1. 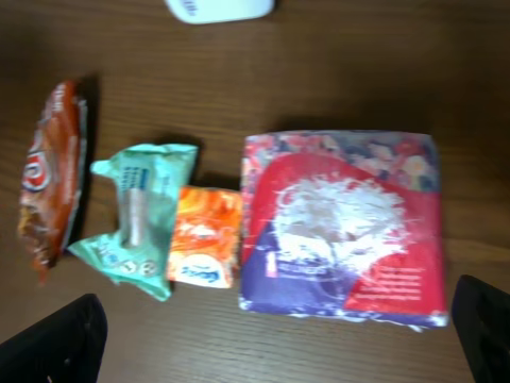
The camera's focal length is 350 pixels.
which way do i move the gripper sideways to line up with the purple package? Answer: right
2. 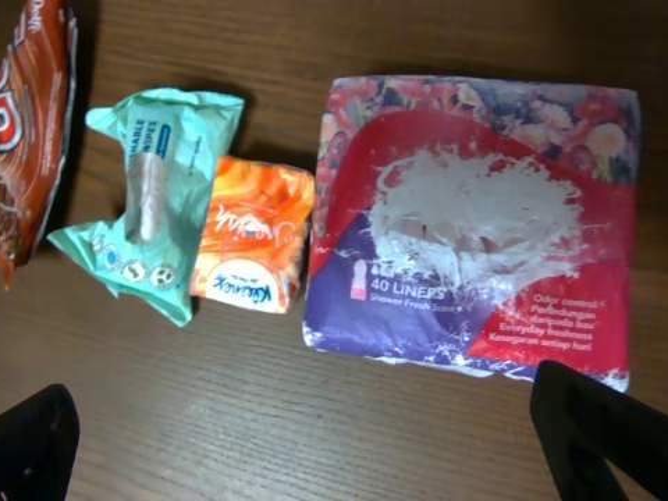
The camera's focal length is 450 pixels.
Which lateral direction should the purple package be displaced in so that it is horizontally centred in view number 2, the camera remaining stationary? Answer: left
